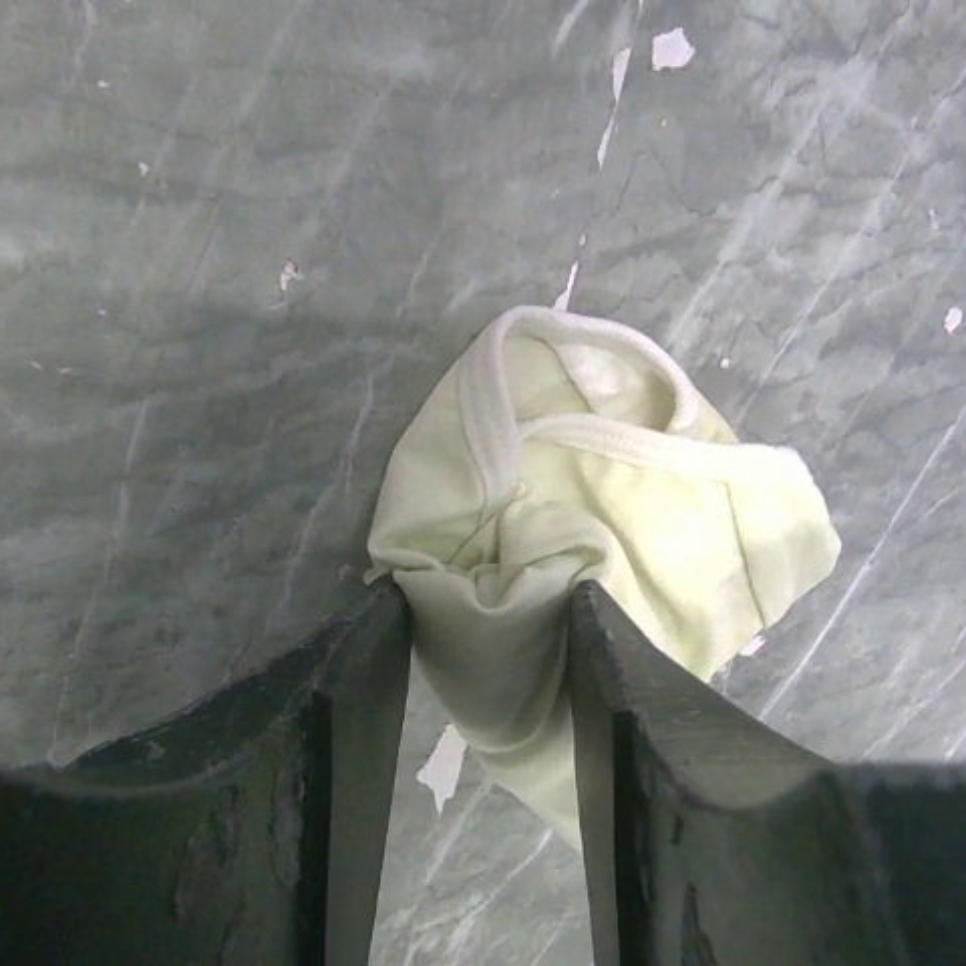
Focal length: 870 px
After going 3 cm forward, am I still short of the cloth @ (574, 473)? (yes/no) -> No
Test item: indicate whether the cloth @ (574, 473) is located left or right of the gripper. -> right
